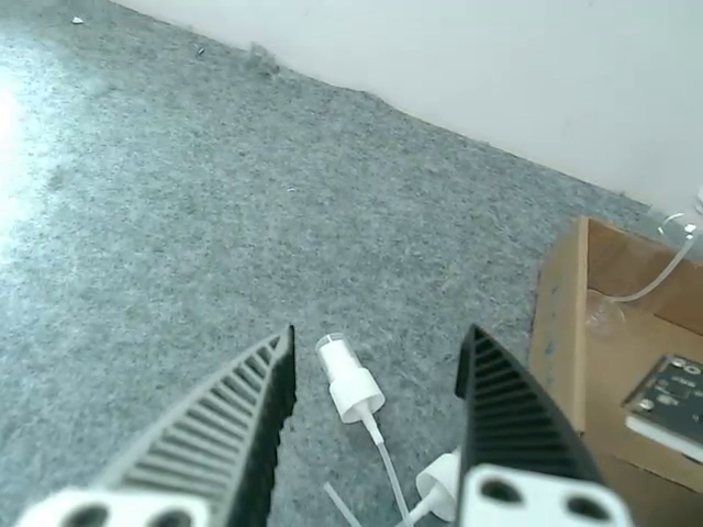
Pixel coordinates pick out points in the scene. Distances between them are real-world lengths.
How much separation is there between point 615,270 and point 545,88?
0.189 metres

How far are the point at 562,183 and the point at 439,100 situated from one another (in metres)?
0.143

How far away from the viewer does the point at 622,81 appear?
0.423 metres

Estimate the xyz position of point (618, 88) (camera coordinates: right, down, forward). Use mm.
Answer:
(236, -148, 428)

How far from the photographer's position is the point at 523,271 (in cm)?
40.0

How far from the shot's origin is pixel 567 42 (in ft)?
1.370

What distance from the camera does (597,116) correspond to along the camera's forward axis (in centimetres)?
45.3

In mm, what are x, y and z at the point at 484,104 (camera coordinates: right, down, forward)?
(137, -151, 483)

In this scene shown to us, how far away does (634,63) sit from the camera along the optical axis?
1.344 feet

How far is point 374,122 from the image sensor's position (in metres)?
0.463

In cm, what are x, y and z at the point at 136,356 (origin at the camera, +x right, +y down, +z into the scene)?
(-11.7, 5.4, 28.3)

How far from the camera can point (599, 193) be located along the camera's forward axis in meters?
0.471

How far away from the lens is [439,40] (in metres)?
0.453

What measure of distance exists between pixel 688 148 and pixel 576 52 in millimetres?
134

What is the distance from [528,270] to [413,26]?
0.788 feet

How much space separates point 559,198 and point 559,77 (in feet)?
0.347

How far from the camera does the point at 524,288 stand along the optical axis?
1.275 ft
